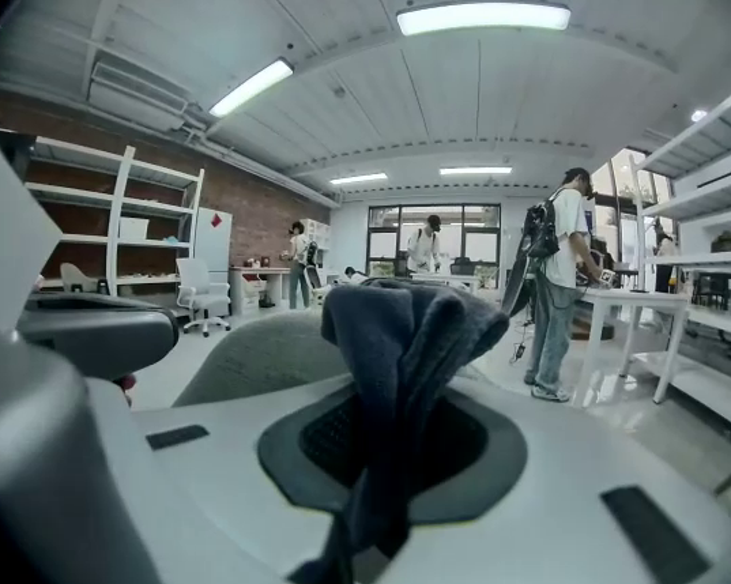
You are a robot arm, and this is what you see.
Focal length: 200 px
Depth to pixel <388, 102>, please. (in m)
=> 1.91 meters
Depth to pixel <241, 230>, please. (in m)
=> 3.46 meters
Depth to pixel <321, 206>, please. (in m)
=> 5.27 meters
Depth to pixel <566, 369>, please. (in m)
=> 1.37 meters
